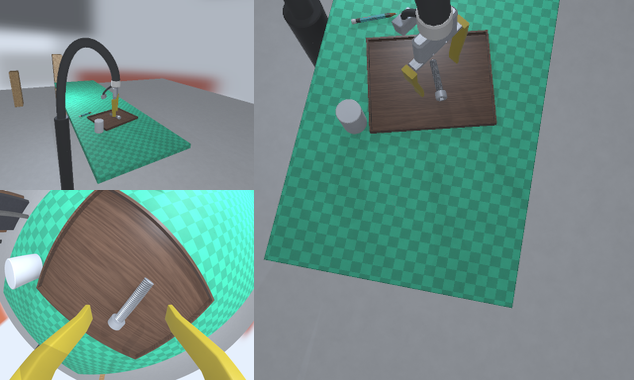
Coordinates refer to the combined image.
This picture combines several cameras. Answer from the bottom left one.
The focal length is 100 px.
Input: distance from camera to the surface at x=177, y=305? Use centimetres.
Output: 15.3
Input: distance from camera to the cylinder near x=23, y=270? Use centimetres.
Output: 9.2
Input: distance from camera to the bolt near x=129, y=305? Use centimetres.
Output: 13.3
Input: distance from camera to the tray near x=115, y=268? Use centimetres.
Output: 13.6
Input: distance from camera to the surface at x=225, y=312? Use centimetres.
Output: 16.4
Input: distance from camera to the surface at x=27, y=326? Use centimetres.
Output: 21.0
